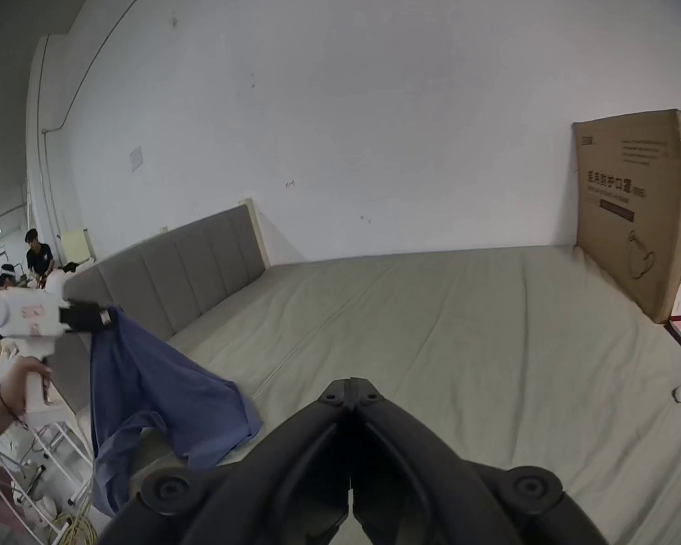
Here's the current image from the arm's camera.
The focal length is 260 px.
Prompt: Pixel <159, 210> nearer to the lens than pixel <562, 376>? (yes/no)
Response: No

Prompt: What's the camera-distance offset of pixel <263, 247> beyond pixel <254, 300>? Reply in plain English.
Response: How much farther pixel <263, 247> is than pixel <254, 300> from the camera: 39.3 centimetres.

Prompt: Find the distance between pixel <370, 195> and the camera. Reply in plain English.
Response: The range from the camera to pixel <370, 195> is 106.6 centimetres.

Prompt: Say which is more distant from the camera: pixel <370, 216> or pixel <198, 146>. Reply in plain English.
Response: Of pixel <370, 216> and pixel <198, 146>, the camera is farther from pixel <198, 146>.

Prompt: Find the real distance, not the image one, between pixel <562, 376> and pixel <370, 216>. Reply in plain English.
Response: Measured point to point, pixel <562, 376> and pixel <370, 216> are 92.5 centimetres apart.

